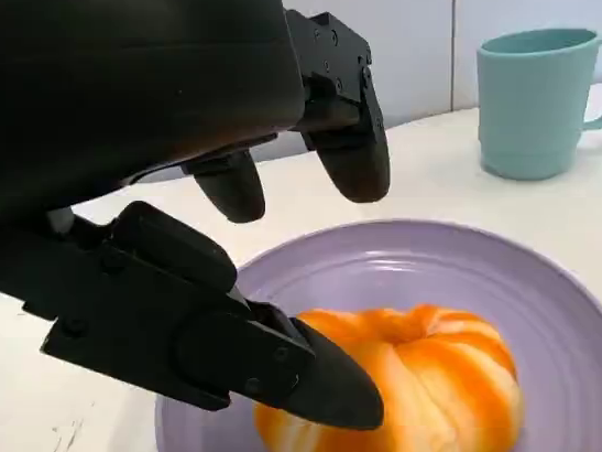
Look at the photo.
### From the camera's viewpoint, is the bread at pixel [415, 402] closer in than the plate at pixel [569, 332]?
yes

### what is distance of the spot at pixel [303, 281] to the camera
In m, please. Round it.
~0.27 m

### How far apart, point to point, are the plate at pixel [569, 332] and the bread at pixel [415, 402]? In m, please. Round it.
~0.11 m

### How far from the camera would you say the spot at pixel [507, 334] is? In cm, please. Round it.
~22 cm

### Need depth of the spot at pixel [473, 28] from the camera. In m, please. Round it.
~0.46 m

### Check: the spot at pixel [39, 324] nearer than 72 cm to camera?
yes

